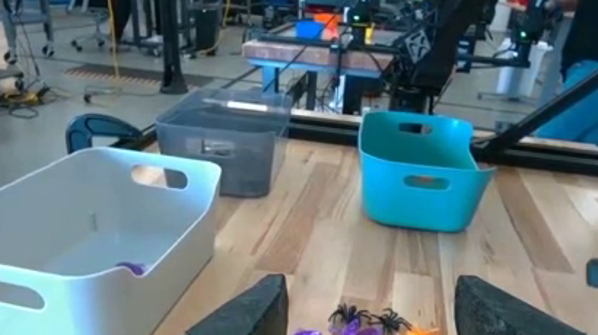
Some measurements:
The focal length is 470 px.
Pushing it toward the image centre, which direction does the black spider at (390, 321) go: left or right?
Left

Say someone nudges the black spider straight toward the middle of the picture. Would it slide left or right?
Left

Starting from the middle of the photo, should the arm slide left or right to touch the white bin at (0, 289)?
Left

